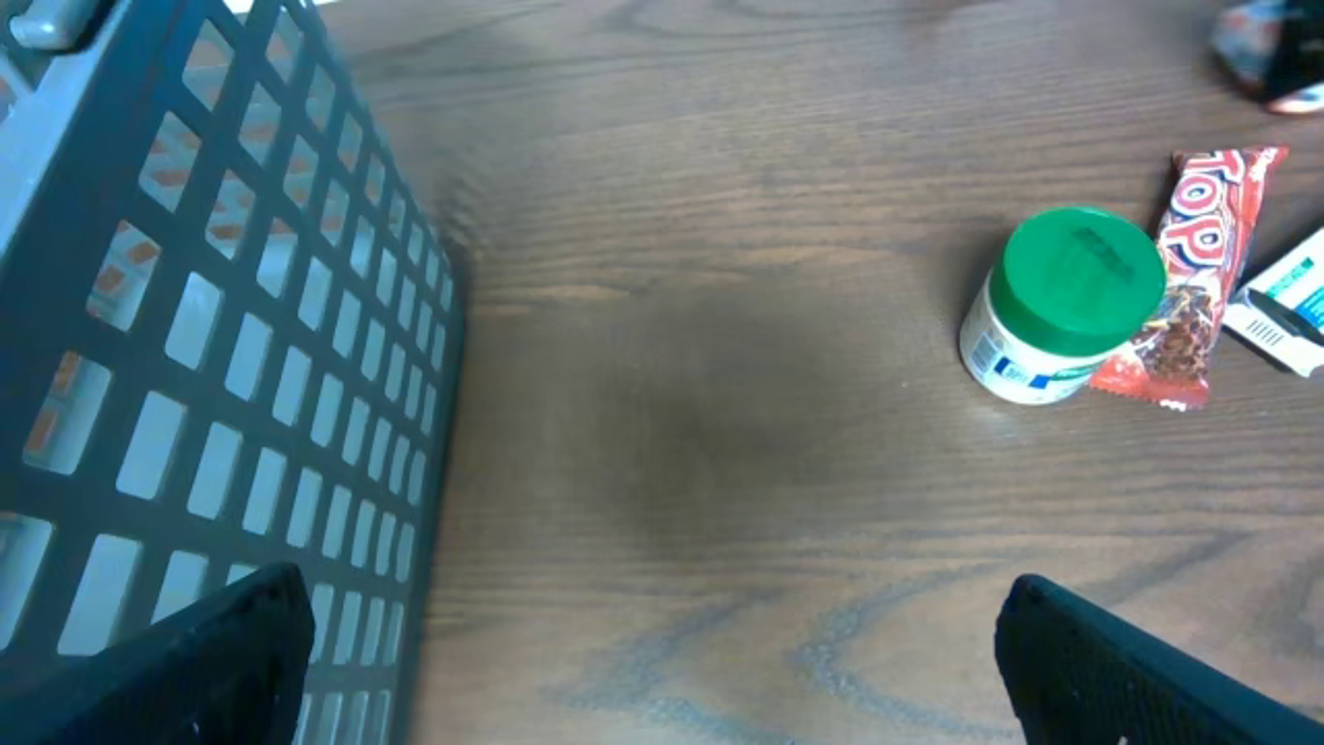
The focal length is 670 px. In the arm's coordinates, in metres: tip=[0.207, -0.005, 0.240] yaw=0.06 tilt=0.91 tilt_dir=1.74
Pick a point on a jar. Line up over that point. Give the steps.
Jar: pixel (1068, 299)
Where the gripper would land: (734, 671)
Error right in the image ~ 0.151 m
Error up in the image ~ 0.144 m
Image right, in the arm's axes = (cos(yaw), sin(yaw)) = (cos(0.06), sin(0.06)) = (0.998, 0.060)
Image up, in the arm's axes = (-sin(yaw), cos(yaw)) = (-0.060, 0.998)
Move = error right * image right + error up * image up = 0.151 * (0.998, 0.060) + 0.144 * (-0.060, 0.998) = (0.142, 0.153) m
New position = tip + move = (0.207, -0.005) + (0.142, 0.153) = (0.349, 0.148) m
Length of the move = sqrt(0.142**2 + 0.153**2) = 0.209 m
Lined up already (within 0.02 m)? 0.209 >= 0.02, so no
